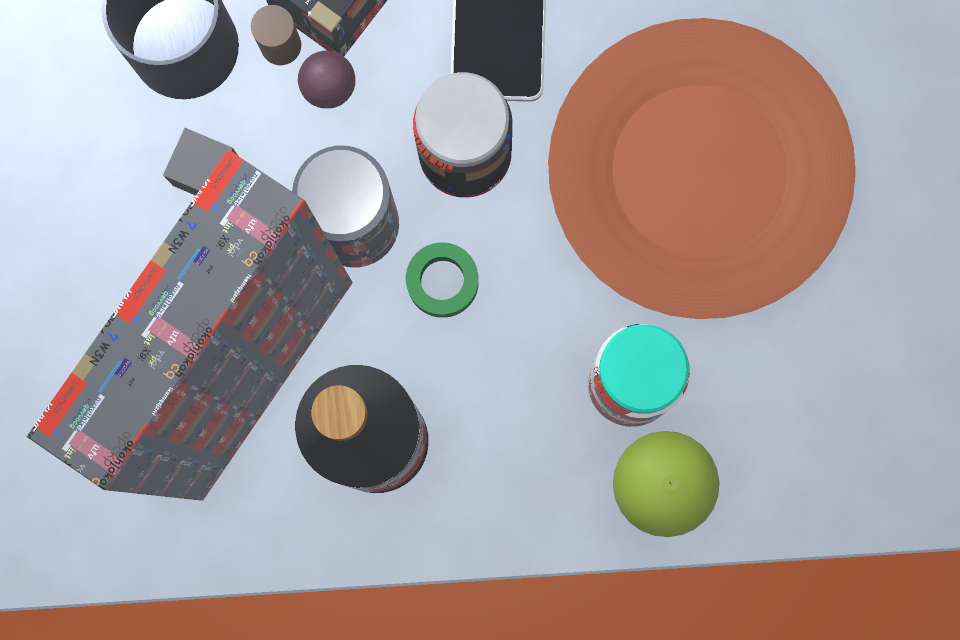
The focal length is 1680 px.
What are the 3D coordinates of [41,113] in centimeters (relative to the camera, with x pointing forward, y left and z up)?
(126.6, 33.1, 15.6)

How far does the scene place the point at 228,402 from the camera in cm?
109.0

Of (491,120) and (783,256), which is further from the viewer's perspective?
(783,256)

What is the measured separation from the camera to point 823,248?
123.1 cm

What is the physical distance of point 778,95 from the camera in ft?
4.11

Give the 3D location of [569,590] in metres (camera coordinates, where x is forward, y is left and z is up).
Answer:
(1.909, -0.102, -0.308)

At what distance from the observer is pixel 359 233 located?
113.0 cm

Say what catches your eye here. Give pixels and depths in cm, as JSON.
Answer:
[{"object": "cylinder", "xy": [276, 35], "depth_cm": 122.0}, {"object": "cube", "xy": [194, 161], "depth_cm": 122.0}]

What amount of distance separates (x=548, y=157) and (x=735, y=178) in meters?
0.14

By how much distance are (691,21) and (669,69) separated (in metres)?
0.04

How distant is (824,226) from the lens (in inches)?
48.62

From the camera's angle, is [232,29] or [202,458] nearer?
[202,458]

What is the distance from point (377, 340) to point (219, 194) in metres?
0.32

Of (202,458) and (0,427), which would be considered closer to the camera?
(202,458)

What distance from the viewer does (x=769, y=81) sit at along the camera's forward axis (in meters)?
1.25

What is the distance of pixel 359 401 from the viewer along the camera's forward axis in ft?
3.06

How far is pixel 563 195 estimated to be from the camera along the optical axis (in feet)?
4.07

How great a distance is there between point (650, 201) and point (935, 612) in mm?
869
